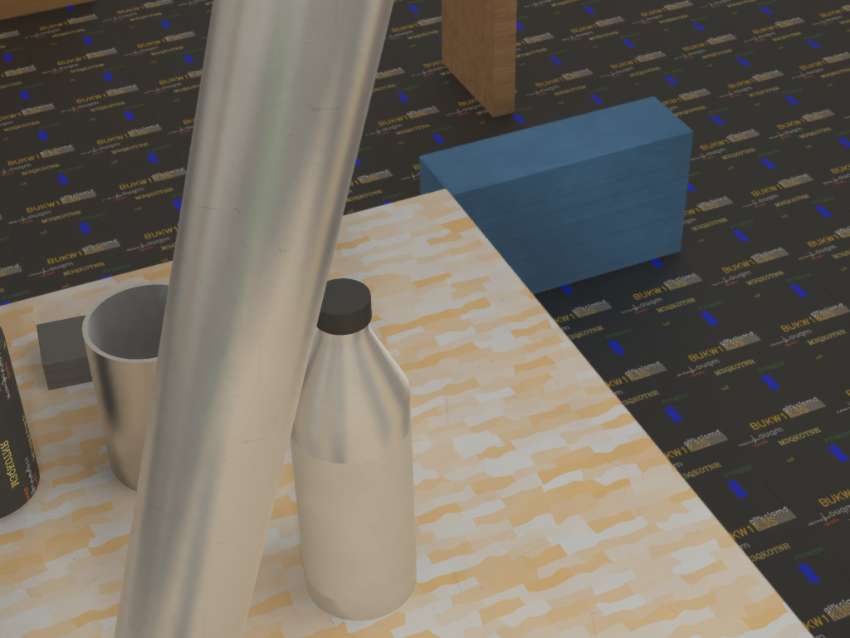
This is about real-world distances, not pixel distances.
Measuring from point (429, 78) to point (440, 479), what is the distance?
2.11 metres

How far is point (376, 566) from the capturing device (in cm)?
82.1

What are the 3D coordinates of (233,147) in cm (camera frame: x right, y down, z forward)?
(-4.7, -4.2, 36.2)

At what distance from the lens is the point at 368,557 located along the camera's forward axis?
2.672 feet

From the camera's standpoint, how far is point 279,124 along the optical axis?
35.4cm

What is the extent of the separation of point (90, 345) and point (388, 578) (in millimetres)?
224

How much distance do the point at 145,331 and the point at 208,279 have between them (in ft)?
1.86

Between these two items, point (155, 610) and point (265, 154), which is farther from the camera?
point (155, 610)

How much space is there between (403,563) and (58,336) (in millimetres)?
327

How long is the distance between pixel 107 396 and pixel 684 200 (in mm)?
1665

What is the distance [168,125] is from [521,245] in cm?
86.9

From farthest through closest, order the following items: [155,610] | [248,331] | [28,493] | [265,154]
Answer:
[28,493] → [155,610] → [248,331] → [265,154]

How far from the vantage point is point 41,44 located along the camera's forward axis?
3.11 m

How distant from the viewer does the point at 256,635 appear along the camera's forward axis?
841 mm

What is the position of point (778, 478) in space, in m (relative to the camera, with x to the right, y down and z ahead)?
(0.495, 0.224, 2.064)

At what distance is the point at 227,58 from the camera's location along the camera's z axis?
0.35 meters

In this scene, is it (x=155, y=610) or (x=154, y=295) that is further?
(x=154, y=295)

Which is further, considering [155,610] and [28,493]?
[28,493]

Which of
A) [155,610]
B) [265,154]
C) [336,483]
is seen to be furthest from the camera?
[336,483]

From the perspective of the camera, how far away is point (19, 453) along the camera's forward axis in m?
0.90

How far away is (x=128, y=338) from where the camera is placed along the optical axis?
93.6cm

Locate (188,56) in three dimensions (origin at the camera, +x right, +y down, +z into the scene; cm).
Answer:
(-49.0, -54.3, 305.2)

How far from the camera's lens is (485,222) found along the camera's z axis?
2265 mm
